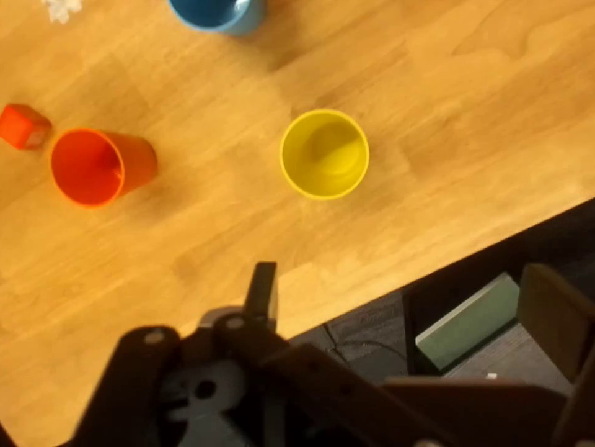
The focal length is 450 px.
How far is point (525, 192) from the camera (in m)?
0.453
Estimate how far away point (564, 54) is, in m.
0.419
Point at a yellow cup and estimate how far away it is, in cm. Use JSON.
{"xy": [325, 153], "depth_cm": 47.5}
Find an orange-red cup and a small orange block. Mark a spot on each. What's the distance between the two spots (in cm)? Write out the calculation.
Orange-red cup: at (101, 160), depth ≈ 49.1 cm
Small orange block: at (22, 126), depth ≈ 49.0 cm
Gap in the image plane ≈ 9.3 cm
Depth gap = 49.1 - 49.0 = 0.1 cm
Total distance = √(gap in the image plane² + depth gap²) = √(9.3² + 0.1²) = 9.3 cm
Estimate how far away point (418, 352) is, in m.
0.894
